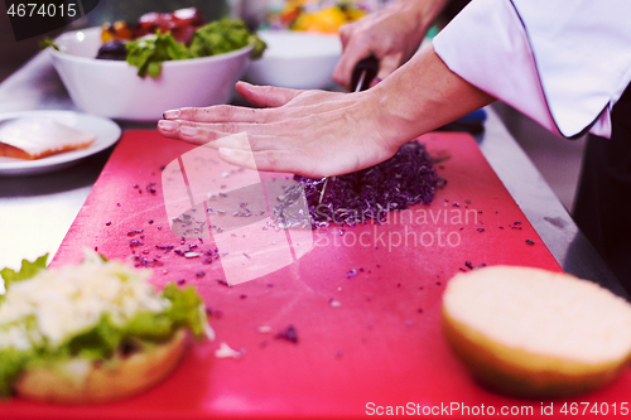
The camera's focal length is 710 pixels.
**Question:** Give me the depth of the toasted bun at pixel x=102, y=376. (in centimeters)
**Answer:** The camera is 42.1cm from the toasted bun at pixel x=102, y=376.

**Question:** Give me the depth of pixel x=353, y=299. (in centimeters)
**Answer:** The camera is 51.2cm from pixel x=353, y=299.

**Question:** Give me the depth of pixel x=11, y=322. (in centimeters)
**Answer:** The camera is 42.7cm from pixel x=11, y=322.

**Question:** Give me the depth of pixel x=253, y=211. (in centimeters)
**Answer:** The camera is 61.0cm from pixel x=253, y=211.

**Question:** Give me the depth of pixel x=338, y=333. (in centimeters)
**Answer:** The camera is 48.4cm from pixel x=338, y=333.

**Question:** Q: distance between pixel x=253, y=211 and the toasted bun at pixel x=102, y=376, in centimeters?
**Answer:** ~22.5cm

